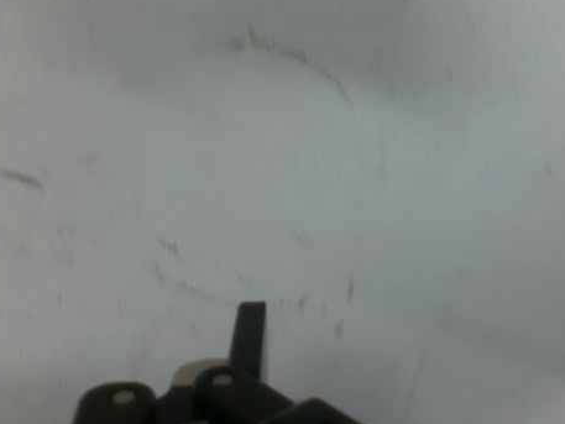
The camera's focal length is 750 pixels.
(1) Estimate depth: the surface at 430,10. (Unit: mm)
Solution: 295 mm
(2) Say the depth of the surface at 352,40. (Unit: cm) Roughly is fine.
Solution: 30 cm
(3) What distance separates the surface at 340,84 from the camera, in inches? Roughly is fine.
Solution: 12 in
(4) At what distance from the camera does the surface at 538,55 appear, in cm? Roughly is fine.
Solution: 30 cm
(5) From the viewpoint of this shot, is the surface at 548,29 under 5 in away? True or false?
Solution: false
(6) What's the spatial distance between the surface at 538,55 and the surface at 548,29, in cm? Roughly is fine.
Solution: 1 cm
